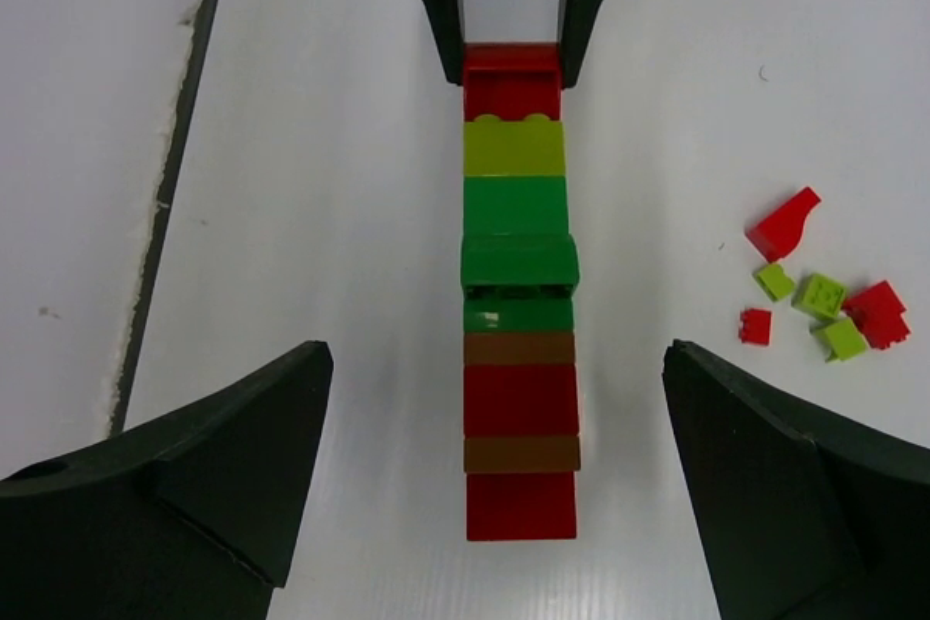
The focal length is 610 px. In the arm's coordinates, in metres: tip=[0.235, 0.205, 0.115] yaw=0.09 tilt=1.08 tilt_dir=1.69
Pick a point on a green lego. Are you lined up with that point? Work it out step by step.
Green lego: pixel (777, 283)
Where the gripper would land, going straight down: (498, 367)
Error right in the picture: about 0.120 m
Error up in the picture: about 0.044 m
Picture right, in the arm's axes = (cos(yaw), sin(yaw)) = (cos(0.09), sin(0.09)) = (0.996, 0.090)
Picture up, in the arm's axes = (-sin(yaw), cos(yaw)) = (-0.090, 0.996)
Move = error right * picture right + error up * picture up = 0.120 * (0.996, 0.090) + 0.044 * (-0.090, 0.996) = (0.116, 0.055) m
Goal = tip + move = (0.235, 0.205) + (0.116, 0.055) = (0.351, 0.260) m
Distance to move = sqrt(0.116^2 + 0.055^2) = 0.128 m
Lined up (within 0.02 m)? 0.128 >= 0.02, so no
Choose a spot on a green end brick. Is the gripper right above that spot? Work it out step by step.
Green end brick: pixel (822, 294)
Where the gripper would land, going straight down: (498, 367)
Error right in the picture: about 0.138 m
Error up in the picture: about 0.038 m
Picture right, in the arm's axes = (cos(yaw), sin(yaw)) = (cos(0.09), sin(0.09)) = (0.996, 0.090)
Picture up, in the arm's axes = (-sin(yaw), cos(yaw)) = (-0.090, 0.996)
Move = error right * picture right + error up * picture up = 0.138 * (0.996, 0.090) + 0.038 * (-0.090, 0.996) = (0.134, 0.050) m
Goal = tip + move = (0.235, 0.205) + (0.134, 0.050) = (0.369, 0.255) m
Distance to move = sqrt(0.134^2 + 0.050^2) = 0.143 m
Lined up (within 0.02 m)? 0.143 >= 0.02, so no
